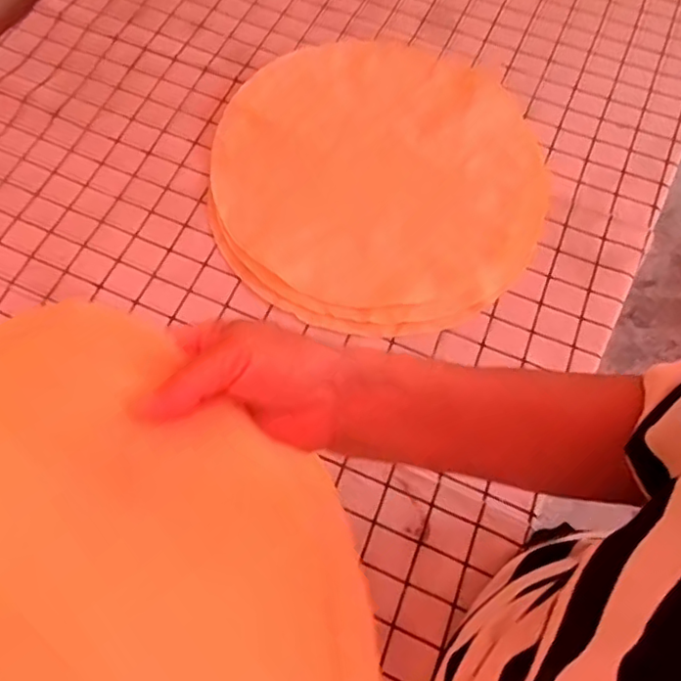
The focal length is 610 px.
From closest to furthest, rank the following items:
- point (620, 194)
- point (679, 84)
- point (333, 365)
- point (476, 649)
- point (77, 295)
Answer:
1. point (333, 365)
2. point (476, 649)
3. point (77, 295)
4. point (620, 194)
5. point (679, 84)

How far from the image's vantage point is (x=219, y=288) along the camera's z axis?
615 mm

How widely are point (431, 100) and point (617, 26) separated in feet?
0.95

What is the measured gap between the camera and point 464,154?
0.69 m

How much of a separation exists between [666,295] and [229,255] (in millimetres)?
1261

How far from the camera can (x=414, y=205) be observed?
0.66 metres

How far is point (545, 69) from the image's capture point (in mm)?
756

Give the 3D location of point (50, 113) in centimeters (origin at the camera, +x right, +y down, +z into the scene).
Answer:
(-33.4, -26.2, 70.2)

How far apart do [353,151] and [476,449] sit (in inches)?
17.40

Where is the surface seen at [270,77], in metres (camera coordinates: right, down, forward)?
(-0.081, -0.304, 0.705)

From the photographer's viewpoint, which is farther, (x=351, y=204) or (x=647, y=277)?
(x=647, y=277)

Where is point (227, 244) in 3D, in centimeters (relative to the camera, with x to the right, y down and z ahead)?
(-11.7, -10.0, 63.4)

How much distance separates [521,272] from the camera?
2.092 ft

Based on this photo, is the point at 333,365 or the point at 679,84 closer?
the point at 333,365

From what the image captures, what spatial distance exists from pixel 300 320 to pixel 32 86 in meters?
0.44

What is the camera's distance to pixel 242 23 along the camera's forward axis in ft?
2.51

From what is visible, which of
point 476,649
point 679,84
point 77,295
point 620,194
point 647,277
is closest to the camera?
point 476,649

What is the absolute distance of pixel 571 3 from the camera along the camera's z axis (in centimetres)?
79.9

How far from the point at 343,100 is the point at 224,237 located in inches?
8.83

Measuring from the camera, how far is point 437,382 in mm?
331

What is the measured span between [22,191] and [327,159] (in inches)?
13.00

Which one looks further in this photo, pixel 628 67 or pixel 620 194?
pixel 628 67

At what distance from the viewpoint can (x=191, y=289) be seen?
0.61m
